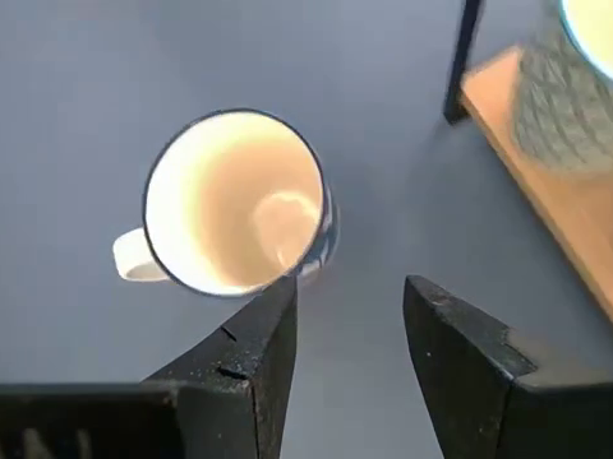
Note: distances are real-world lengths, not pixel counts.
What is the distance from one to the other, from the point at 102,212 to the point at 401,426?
0.903ft

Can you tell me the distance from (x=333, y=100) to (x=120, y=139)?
0.18 m

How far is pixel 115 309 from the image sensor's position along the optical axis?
318mm

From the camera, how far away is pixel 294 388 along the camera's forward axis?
0.28 meters

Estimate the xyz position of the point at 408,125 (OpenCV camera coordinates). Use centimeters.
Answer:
(7.4, -7.5, 29.7)

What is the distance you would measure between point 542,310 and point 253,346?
0.25 meters

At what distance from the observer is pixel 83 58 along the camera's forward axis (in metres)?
0.38

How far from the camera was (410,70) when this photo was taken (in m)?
0.30

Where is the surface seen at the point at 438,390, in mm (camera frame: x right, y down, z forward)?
(27, 33, 83)

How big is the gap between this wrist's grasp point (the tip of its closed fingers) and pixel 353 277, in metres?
0.18

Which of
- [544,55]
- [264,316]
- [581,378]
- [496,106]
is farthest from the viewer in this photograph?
[496,106]

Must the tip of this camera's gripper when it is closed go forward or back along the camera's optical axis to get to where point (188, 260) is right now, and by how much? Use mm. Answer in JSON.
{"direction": "forward", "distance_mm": 90}

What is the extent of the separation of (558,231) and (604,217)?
2.4 cm

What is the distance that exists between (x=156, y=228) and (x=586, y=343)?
258mm

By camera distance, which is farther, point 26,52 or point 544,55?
point 26,52

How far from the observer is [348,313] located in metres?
0.28

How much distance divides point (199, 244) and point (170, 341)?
0.416 feet

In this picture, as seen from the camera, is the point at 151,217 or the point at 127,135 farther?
the point at 127,135

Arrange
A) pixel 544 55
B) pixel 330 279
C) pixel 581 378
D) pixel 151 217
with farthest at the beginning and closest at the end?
pixel 330 279 → pixel 151 217 → pixel 544 55 → pixel 581 378

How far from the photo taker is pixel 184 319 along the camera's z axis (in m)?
0.30

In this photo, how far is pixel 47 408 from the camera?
1.35 inches

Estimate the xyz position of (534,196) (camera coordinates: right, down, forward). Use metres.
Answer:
(0.129, -0.018, 0.228)

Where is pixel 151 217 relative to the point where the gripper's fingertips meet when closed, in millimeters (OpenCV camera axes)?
(-84, -24, 81)

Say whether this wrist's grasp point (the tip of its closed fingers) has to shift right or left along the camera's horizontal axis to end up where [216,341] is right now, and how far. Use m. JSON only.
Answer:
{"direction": "left", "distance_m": 0.029}

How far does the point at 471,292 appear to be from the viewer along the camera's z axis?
0.27 meters

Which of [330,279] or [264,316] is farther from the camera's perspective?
[330,279]

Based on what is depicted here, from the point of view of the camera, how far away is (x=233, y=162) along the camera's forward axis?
217 mm
